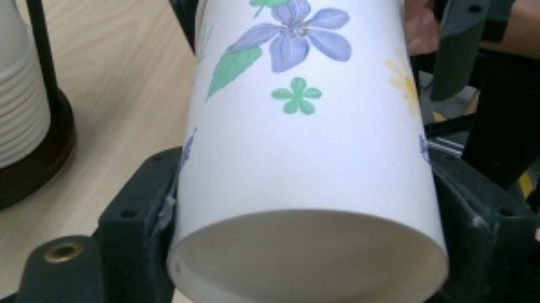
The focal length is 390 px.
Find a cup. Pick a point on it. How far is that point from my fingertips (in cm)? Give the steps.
Where the fingertips would meet: pixel (295, 175), depth ≈ 11.4 cm
Cup: pixel (307, 247), depth ≈ 6.3 cm
Ahead = object depth - fingertip depth = 6.3 - 11.4 = -5.1 cm
Right of the fingertips ≈ -0.2 cm
Down from the fingertips ≈ 0.8 cm
Distance = sqrt(ahead^2 + right^2 + down^2) = sqrt((-5.1)^2 + (-0.2)^2 + 0.8^2) = 5.2 cm
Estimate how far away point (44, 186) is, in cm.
20.4
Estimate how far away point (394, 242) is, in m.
0.06
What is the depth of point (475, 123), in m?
0.42
